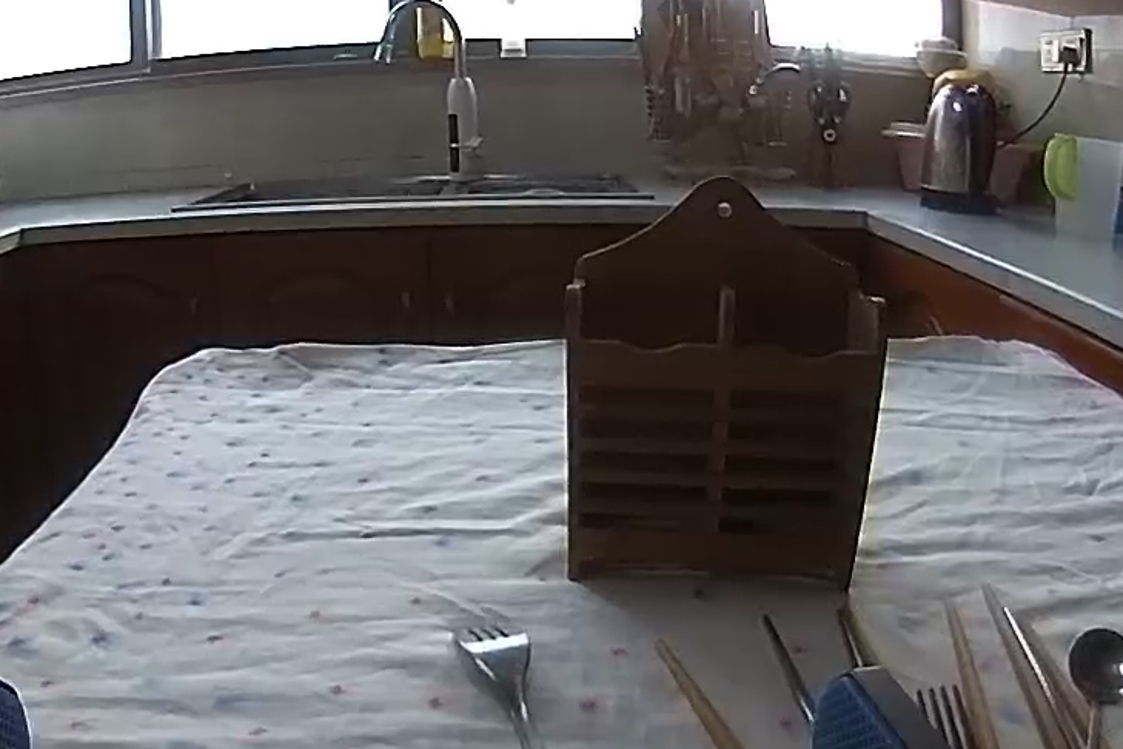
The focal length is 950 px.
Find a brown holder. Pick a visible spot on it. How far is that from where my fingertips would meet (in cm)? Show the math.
Where the fingertips would meet: pixel (424, 652), depth ≈ 13.1 cm
Brown holder: pixel (721, 452), depth ≈ 41.7 cm
Ahead = object depth − fingertip depth = 41.7 − 13.1 = 28.6 cm
Right of the fingertips ≈ 13.5 cm
Down from the fingertips ≈ -1.3 cm
Straight-line distance = √(ahead² + right² + down²) = √(28.6² + 13.5² + (-1.3)²) = 31.7 cm
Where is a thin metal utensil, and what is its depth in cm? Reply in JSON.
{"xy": [499, 654], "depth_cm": 36.8}
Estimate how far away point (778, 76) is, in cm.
169.1
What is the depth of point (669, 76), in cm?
170.6
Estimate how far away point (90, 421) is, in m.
1.608
